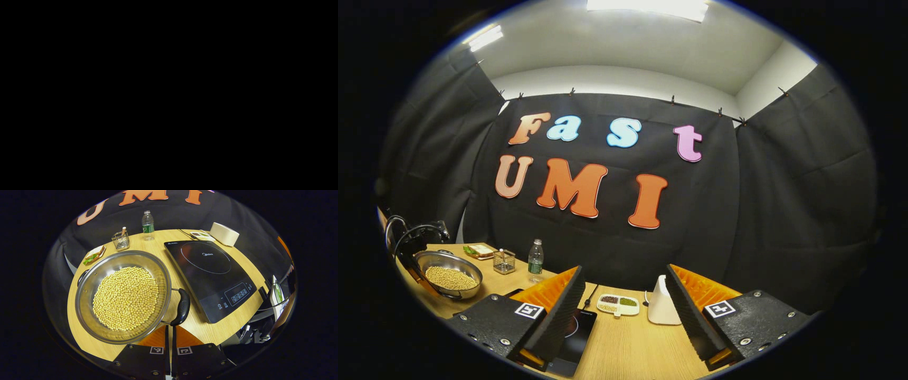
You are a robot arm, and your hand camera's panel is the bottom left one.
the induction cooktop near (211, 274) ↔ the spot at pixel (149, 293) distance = 17cm
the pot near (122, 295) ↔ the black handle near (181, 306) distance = 16cm
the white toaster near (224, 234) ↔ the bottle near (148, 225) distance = 48cm
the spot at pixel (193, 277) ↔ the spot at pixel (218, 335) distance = 19cm
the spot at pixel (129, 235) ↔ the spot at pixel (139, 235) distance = 8cm
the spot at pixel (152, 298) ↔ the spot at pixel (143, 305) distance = 3cm
